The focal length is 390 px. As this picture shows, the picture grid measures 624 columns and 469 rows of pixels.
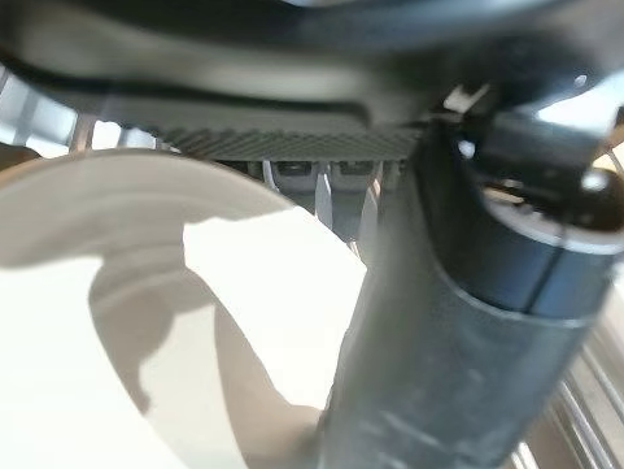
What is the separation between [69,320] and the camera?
95 millimetres

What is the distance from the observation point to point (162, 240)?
0.353ft

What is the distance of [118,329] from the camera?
103 millimetres

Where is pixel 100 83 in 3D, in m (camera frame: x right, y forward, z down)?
(-0.030, 0.061, -0.021)

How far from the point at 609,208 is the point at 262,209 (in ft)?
0.292

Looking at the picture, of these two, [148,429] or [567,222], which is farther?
[148,429]

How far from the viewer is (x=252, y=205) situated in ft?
0.384

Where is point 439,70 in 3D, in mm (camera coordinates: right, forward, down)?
(17, 53, -21)

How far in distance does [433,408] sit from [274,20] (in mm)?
59

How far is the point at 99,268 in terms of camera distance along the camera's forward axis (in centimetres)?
10.0

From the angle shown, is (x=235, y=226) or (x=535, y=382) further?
(x=235, y=226)

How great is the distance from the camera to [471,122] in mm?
55

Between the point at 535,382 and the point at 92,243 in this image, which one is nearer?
the point at 535,382

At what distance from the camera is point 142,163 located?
0.098m

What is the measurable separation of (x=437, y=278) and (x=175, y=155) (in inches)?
2.81

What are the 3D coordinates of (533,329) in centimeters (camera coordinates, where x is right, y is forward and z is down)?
(2.9, 4.8, 1.2)

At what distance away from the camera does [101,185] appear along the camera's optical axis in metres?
0.095

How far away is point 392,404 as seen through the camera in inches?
2.50

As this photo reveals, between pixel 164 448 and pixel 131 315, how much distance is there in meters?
0.036

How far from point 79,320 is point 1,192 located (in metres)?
0.032
